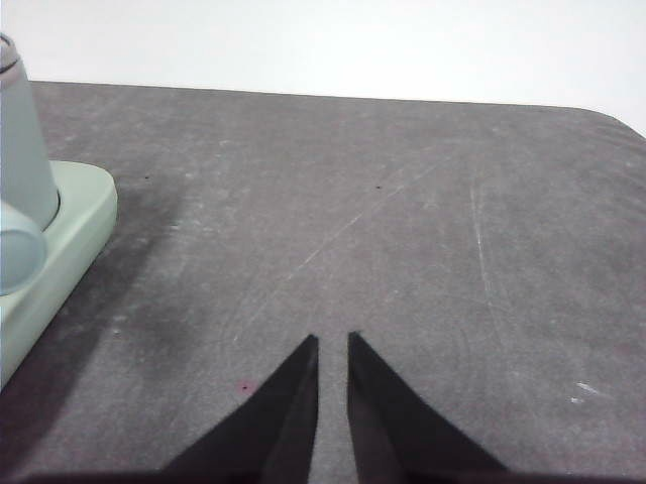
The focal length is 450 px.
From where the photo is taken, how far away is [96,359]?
256 mm

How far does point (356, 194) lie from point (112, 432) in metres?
0.285

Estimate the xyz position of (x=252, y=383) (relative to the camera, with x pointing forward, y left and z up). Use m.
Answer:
(0.249, 0.043, -0.078)

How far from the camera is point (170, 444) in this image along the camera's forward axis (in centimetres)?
21.8

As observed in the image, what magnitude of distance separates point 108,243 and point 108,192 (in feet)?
0.182

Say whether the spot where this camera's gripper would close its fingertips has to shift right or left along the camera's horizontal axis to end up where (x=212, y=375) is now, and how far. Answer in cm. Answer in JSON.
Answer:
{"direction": "left", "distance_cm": 6.6}

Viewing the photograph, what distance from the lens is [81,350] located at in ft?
0.855

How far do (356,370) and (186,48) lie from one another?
0.659 metres

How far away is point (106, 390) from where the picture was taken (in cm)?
23.9

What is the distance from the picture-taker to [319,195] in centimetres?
42.8

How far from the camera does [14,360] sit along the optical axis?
21.5cm

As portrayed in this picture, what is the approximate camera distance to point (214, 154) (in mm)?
489

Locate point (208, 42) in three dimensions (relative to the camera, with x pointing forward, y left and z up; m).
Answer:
(0.642, 0.172, 0.278)

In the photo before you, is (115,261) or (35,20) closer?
(115,261)

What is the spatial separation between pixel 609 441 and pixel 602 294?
12.8 centimetres

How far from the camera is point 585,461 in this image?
223 mm

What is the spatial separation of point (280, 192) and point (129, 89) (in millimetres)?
367

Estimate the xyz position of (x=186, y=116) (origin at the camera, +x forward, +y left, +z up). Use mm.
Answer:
(576, 183, 157)

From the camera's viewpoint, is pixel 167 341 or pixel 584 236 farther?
pixel 584 236

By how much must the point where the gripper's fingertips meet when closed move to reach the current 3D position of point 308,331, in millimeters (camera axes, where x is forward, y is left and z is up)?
(160, 15, -27)

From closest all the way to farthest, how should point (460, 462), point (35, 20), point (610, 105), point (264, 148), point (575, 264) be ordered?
point (460, 462)
point (575, 264)
point (264, 148)
point (35, 20)
point (610, 105)

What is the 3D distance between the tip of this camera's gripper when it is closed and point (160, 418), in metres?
0.148

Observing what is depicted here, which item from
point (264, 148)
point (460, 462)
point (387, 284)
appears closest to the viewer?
point (460, 462)

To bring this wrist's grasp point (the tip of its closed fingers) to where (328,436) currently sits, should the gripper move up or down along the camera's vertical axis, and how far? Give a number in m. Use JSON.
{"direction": "down", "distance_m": 0.067}

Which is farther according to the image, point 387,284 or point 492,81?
point 492,81

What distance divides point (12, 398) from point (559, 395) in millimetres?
290

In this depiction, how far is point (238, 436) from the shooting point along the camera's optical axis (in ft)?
0.246
